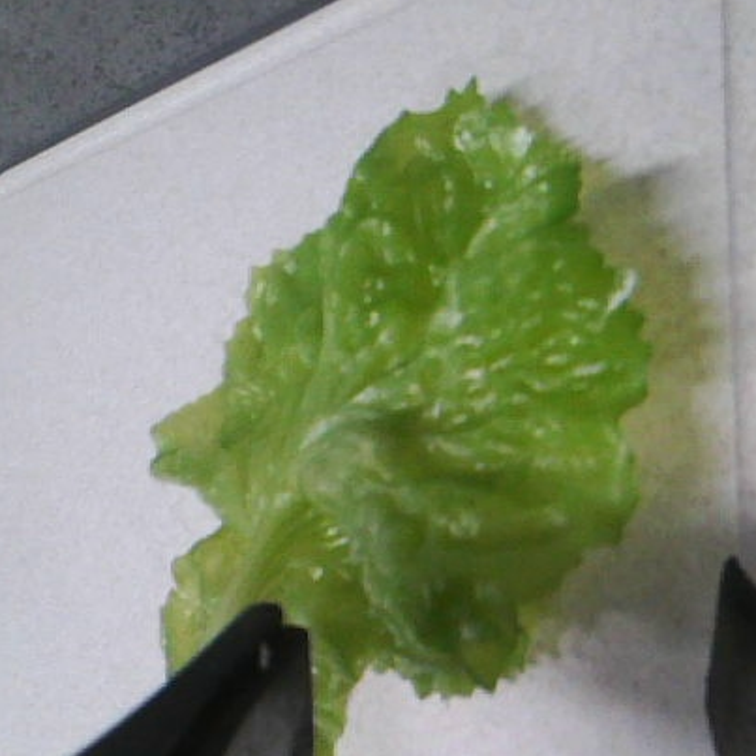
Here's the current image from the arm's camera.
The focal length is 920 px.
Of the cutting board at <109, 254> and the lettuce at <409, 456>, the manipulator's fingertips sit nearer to the lettuce.
